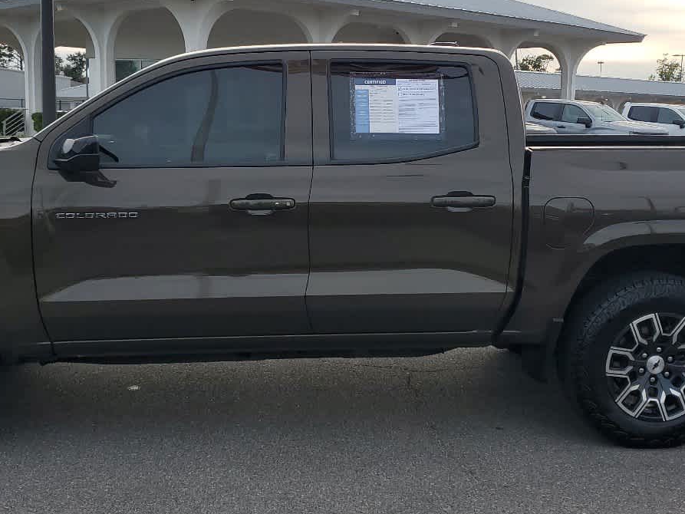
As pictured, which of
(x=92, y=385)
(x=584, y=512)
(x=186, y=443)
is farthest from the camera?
(x=92, y=385)

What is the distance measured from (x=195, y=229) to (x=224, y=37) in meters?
26.6

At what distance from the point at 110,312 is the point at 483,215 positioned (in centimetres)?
182

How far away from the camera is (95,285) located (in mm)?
4519

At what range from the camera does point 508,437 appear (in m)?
5.04

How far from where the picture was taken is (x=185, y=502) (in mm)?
4131

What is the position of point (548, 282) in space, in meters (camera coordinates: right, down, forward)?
(1.00, 0.12, 4.77)

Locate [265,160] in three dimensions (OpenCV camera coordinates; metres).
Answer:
(-0.37, -0.46, 4.62)

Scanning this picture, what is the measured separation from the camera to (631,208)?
4.73m

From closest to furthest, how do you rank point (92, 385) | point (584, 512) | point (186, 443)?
point (584, 512) < point (186, 443) < point (92, 385)

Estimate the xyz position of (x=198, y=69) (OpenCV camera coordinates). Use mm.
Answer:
(-695, -904, 4673)

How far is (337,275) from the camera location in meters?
4.64

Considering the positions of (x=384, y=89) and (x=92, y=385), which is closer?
(x=384, y=89)

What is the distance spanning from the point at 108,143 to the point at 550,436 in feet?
8.75

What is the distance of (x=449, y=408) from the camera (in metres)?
5.52

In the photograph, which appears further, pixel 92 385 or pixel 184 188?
pixel 92 385

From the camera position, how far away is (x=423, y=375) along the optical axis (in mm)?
6165

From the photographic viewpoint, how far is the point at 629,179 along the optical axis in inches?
187

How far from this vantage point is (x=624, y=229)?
473 centimetres

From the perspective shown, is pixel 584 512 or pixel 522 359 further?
pixel 522 359

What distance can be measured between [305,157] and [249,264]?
57cm

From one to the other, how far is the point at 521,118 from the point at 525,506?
190 cm

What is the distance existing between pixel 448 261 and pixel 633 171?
101 cm
